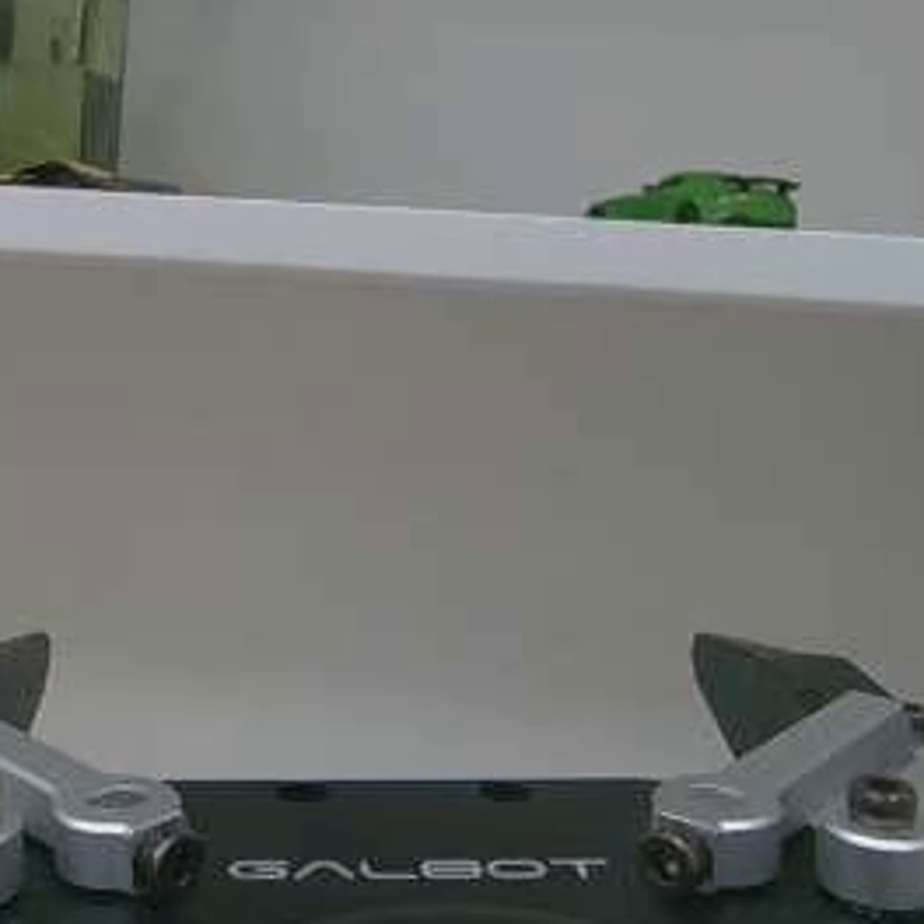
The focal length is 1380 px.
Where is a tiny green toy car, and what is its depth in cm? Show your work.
Pixel: (673, 194)
Opposite edges: (629, 195), (796, 203)
Size in pixels = sqrt((796 - 629)^2 + (203 - 195)^2) = 167 px
Physical size ≈ 5.4 cm
Depth = focal length * physical size / size in pixels = 1380 * 5.4 / 167 = 44.6 cm
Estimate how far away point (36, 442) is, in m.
0.633
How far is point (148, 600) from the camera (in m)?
0.627
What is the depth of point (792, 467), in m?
0.586
